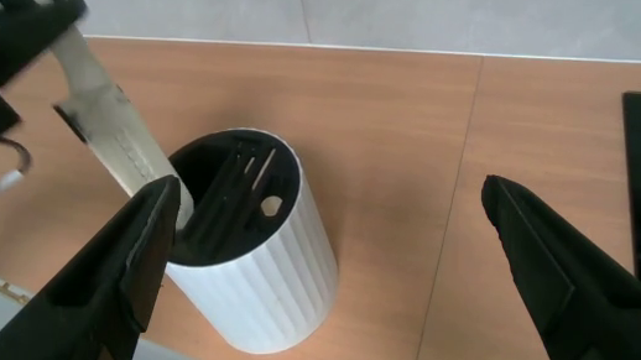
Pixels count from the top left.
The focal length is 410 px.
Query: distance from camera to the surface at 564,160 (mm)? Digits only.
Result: 516
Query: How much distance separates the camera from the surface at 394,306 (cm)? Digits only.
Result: 43.2
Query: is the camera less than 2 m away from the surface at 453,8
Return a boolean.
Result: True
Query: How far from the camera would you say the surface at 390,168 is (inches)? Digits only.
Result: 21.9
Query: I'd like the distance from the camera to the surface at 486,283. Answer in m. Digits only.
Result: 0.431
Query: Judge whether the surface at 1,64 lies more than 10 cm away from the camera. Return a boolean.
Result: True
